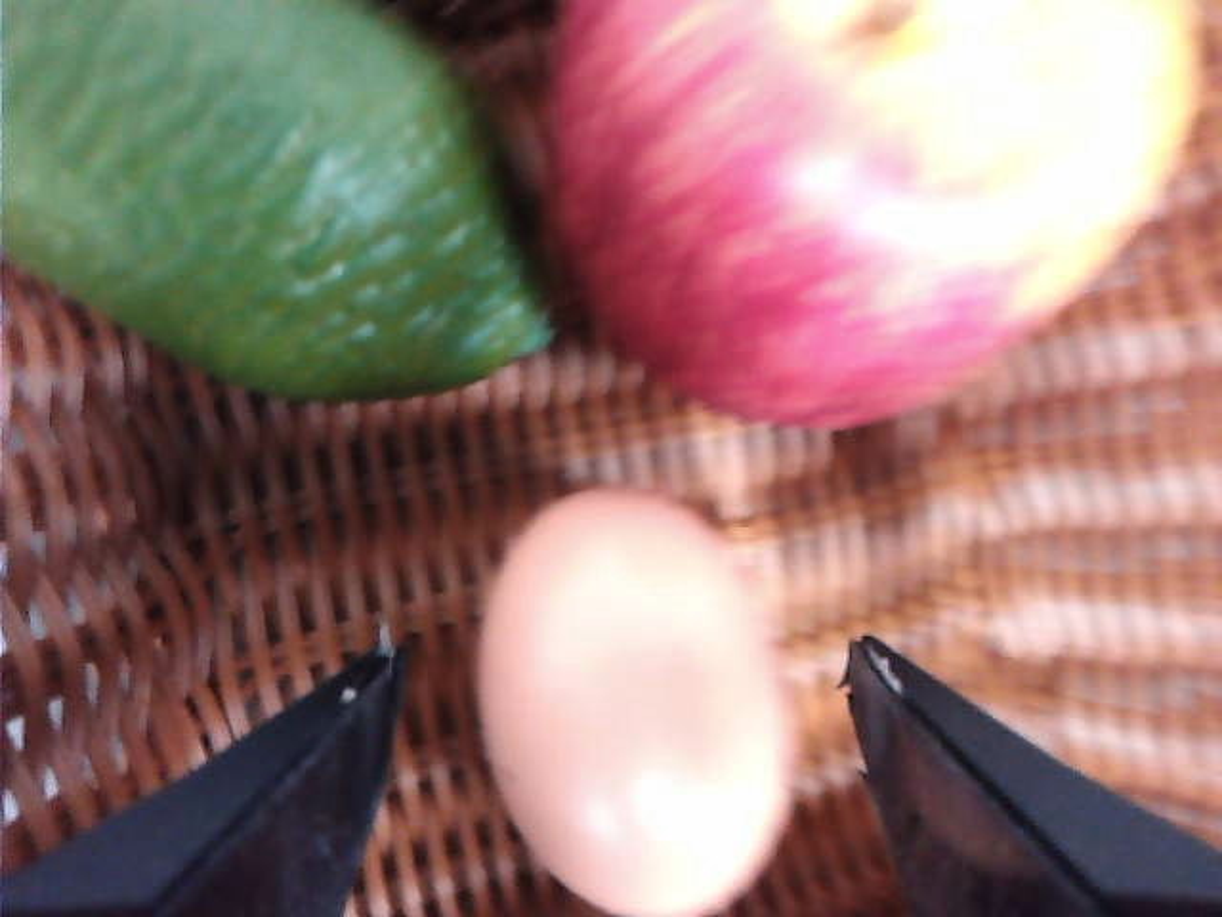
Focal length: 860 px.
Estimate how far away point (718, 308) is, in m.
0.093
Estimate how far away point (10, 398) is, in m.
0.114
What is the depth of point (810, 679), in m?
0.154
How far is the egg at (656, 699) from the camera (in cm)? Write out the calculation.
True size ≈ 4.1 cm
Opposite edges: (485, 740), (779, 670)
Apparent size = √((779 − 485)² + (740 − 670)²) = 302 px
Distance = focal length × true size / apparent size = 860 × 4.1 / 302 = 11.7 cm
